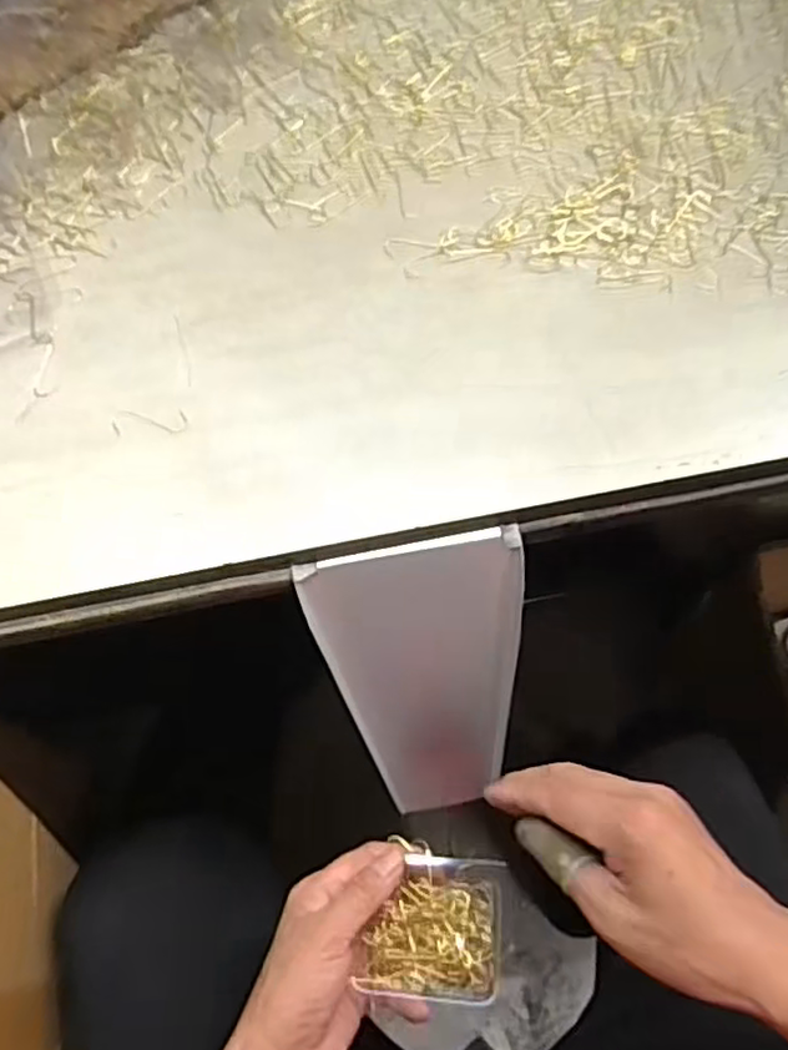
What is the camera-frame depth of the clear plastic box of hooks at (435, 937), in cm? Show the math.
Edges: (426, 853), (426, 1002)
Real size across the line of sight ≈ 8.2 cm
Apparent size = 1002 - 853 = 149 px
Focal length ≈ 770 px
Depth = focal length * real size / apparent size = 770 * 8.2 / 149 = 42.4 cm
